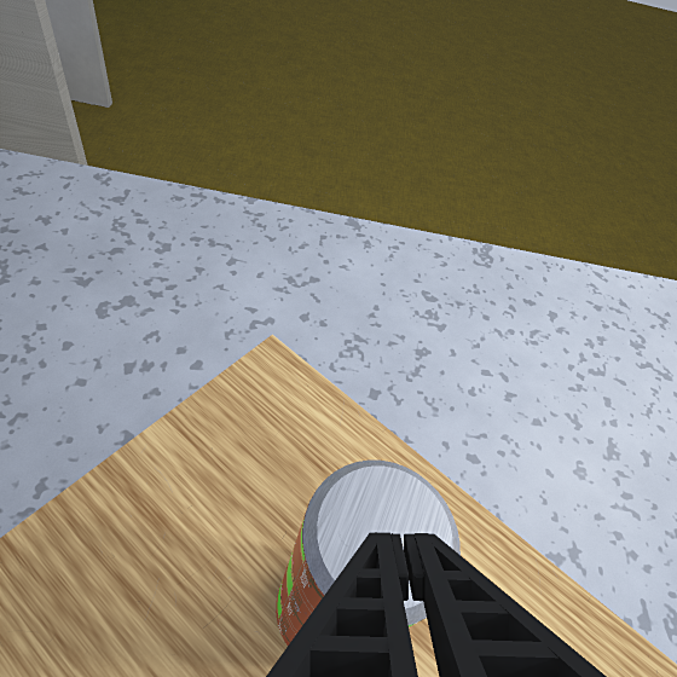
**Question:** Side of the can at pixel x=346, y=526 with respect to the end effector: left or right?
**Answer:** Left.

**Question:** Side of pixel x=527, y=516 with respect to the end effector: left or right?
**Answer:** Right.

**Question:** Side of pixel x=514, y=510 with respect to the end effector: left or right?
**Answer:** Right.

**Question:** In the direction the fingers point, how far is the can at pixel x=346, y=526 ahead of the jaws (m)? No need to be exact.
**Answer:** ~0.04 m.

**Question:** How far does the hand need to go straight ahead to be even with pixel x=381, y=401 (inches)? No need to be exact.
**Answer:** ~9 in.

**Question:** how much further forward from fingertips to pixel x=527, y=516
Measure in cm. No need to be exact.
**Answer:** ~20 cm.

